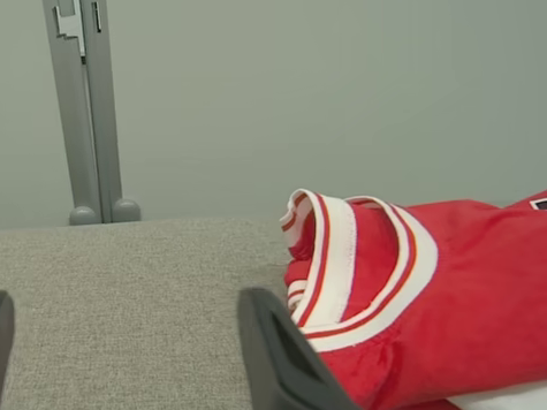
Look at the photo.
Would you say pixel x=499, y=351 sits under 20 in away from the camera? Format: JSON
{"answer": true}
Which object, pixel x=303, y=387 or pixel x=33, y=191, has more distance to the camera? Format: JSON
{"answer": "pixel x=33, y=191"}
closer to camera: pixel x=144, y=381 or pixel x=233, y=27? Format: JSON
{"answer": "pixel x=144, y=381"}
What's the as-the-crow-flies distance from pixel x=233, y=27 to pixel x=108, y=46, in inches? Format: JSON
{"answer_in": 5.5}
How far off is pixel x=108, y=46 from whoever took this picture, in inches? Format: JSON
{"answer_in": 25.0}
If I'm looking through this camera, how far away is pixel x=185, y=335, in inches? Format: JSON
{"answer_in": 11.9}
